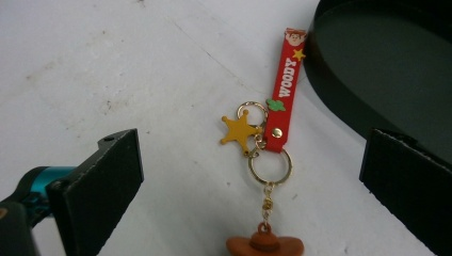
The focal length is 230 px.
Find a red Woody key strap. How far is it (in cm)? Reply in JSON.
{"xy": [279, 104], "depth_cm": 17.2}
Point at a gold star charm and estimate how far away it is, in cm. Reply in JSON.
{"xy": [242, 130], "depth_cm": 16.7}
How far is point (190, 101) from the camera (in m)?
0.18
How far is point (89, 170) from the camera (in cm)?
6.3
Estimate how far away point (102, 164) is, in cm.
6.9
